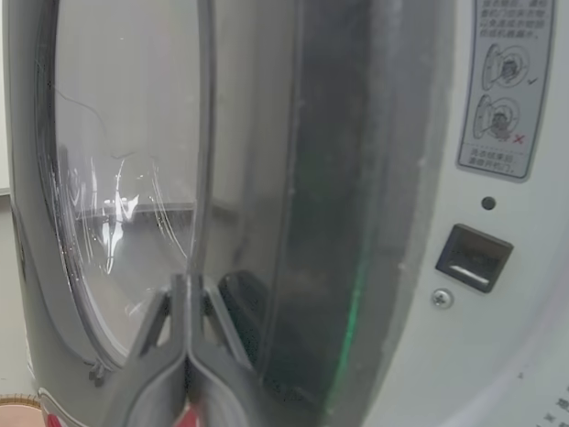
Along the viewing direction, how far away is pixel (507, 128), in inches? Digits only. 6.9
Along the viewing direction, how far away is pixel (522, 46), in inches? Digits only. 6.6
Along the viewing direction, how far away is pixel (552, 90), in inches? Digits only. 6.4
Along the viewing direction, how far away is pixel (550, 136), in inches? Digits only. 6.5
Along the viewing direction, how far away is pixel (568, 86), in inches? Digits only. 6.3
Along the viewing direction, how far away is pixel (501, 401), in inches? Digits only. 6.9
